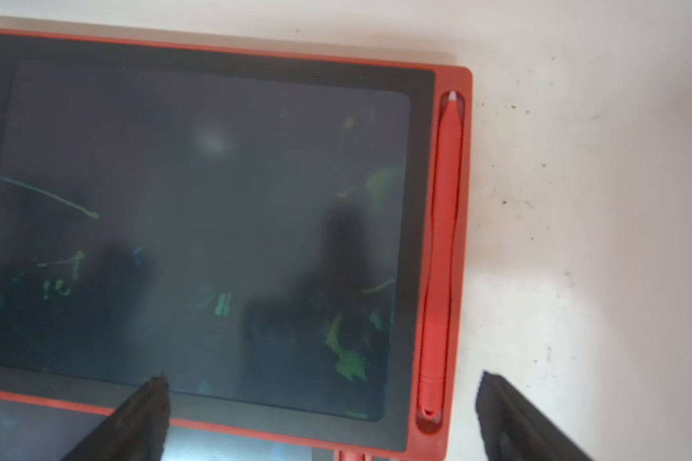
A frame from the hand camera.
### Turn the photo upside down with a half-turn. Is the writing tablet near 184,203 then to the left or right of the red stylus near 449,128?
right

### If this image were mirrored left-to-right, would the writing tablet near 184,203 then be to the right or left of the red stylus near 449,128?
right

